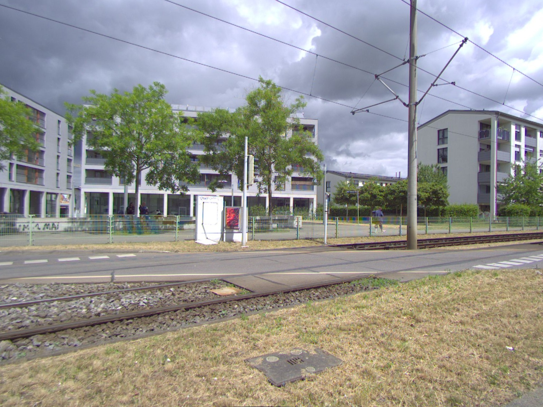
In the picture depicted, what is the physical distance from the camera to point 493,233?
22300 mm

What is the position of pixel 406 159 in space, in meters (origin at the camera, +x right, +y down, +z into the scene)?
(5.13, -1.60, 12.88)

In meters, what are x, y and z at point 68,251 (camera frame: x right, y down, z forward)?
(-6.07, 1.38, 9.80)

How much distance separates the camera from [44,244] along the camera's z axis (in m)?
10.4

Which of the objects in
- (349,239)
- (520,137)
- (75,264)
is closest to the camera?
(75,264)

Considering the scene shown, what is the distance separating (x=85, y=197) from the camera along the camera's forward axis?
1984 inches

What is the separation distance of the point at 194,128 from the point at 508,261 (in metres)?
14.4

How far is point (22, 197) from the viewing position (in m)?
49.7

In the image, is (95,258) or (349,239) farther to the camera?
(349,239)

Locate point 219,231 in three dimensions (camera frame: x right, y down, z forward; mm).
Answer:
(-2245, 1166, 14204)

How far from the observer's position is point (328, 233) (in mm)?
17889

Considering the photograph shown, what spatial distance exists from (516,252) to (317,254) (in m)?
6.86

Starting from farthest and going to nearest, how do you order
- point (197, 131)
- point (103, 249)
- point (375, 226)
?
point (375, 226)
point (197, 131)
point (103, 249)

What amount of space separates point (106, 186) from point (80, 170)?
415 cm

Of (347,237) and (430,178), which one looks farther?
(430,178)

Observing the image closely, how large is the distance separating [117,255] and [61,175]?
56.2 meters

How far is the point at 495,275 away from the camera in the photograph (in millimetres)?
6929

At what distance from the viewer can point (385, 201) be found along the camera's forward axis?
37736 millimetres

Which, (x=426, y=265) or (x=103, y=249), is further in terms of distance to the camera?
(x=103, y=249)

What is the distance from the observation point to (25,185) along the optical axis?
4616cm

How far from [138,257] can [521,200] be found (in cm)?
4154

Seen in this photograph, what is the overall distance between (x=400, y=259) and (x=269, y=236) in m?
7.46

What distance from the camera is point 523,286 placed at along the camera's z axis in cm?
601
